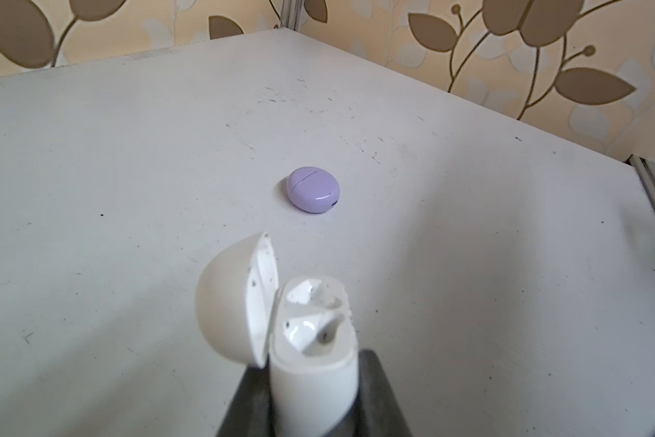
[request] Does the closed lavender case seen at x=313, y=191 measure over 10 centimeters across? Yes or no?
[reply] No
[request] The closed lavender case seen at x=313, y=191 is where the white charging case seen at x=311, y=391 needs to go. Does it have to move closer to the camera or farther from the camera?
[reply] Farther
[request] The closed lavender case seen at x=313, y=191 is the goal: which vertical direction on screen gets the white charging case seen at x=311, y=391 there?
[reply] Up
